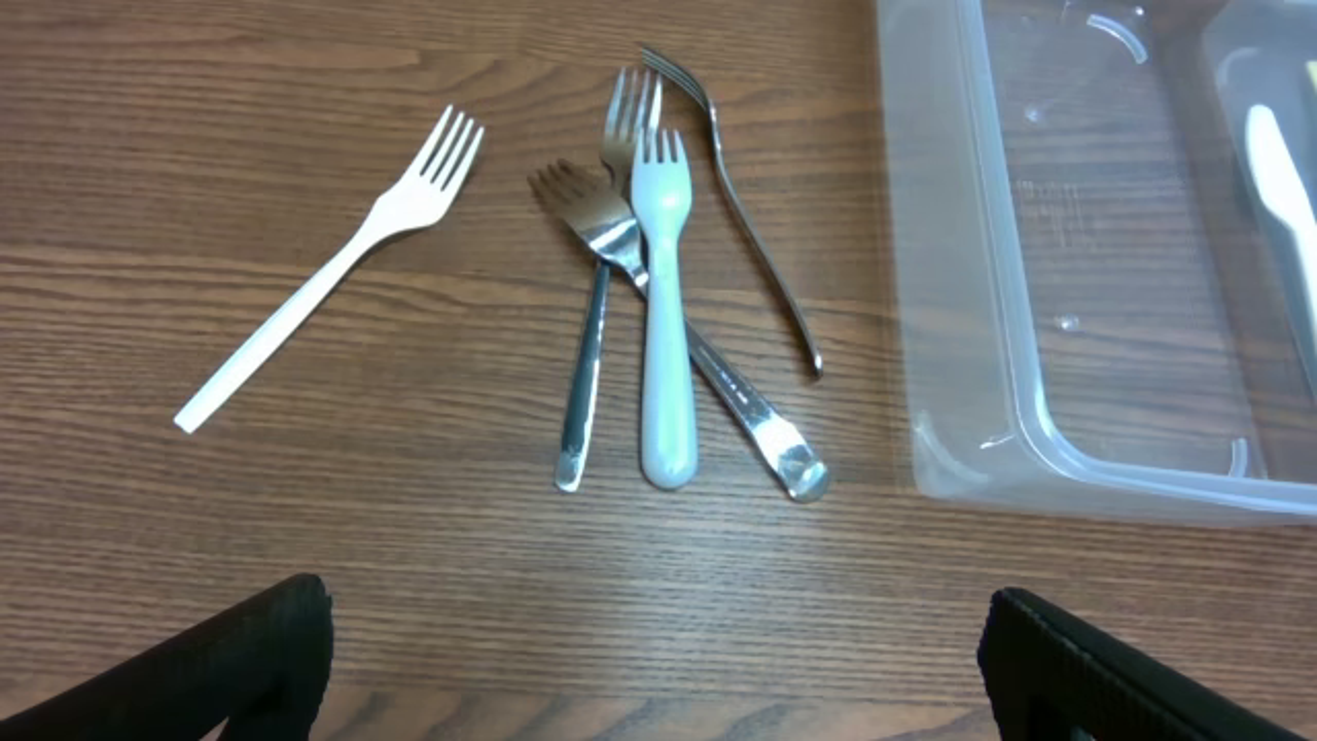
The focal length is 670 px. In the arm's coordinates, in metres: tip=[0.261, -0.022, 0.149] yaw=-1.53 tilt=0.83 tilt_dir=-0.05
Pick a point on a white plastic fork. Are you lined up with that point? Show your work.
White plastic fork: pixel (661, 171)
Spot straight below the gripper: (612, 620)
Gap right in the image ≈ 0.013 m
Gap up in the image ≈ 0.180 m
Image right, in the arm's axes = (cos(yaw), sin(yaw)) = (cos(-1.53), sin(-1.53)) = (0.041, -0.999)
Image up, in the arm's axes = (-sin(yaw), cos(yaw)) = (0.999, 0.041)
Move = gap right · image right + gap up · image up = 0.013 · (0.041, -0.999) + 0.180 · (0.999, 0.041) = (0.180, -0.006) m
New position = tip + move = (0.261, -0.022) + (0.180, -0.006) = (0.441, -0.028) m
Length of the move = √(0.180² + (-0.006)²) = 0.180 m
Lined up (within 0.02 m)? 0.180 ≥ 0.02, so no
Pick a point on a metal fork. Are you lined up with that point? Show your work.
Metal fork: pixel (655, 60)
Spot straight below the gripper: (612, 620)
Gap right in the image ≈ 0.012 m
Gap up in the image ≈ 0.262 m
Image right, in the arm's axes = (cos(yaw), sin(yaw)) = (cos(-1.53), sin(-1.53)) = (0.041, -0.999)
Image up, in the arm's axes = (-sin(yaw), cos(yaw)) = (0.999, 0.041)
Move = gap right · image right + gap up · image up = 0.012 · (0.041, -0.999) + 0.262 · (0.999, 0.041) = (0.262, -0.001) m
New position = tip + move = (0.261, -0.022) + (0.262, -0.001) = (0.523, -0.023) m
Length of the move = √(0.262² + (-0.001)²) = 0.262 m
Lined up (within 0.02 m)? 0.262 ≥ 0.02, so no
